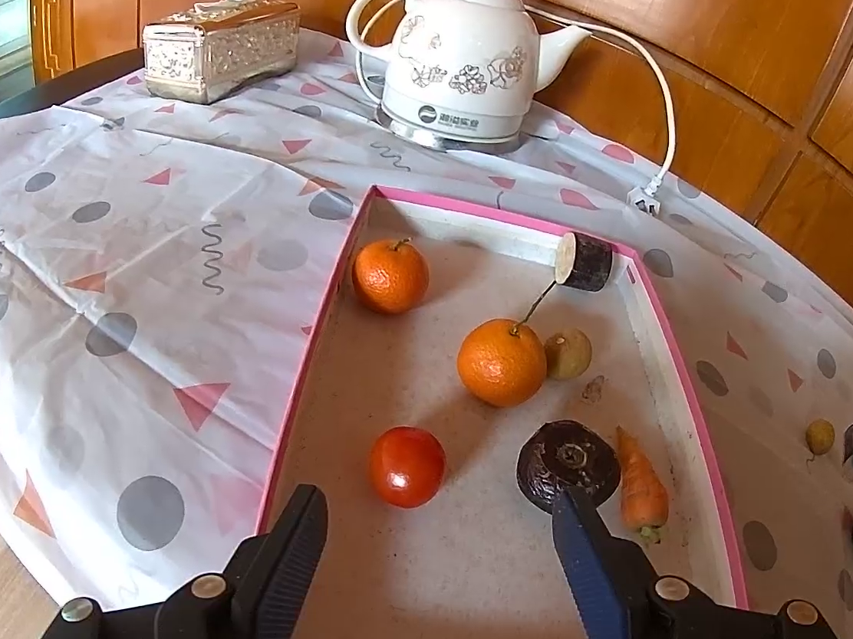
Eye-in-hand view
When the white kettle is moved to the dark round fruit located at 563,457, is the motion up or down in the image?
Down
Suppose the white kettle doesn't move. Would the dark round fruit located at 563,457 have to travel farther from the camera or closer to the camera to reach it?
Farther
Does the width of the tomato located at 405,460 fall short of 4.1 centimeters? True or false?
True
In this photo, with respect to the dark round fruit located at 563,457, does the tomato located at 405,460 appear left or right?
Left
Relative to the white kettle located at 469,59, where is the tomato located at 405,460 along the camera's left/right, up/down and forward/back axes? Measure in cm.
Left: 3.9 centimeters, down: 30.1 centimeters and back: 17.7 centimeters
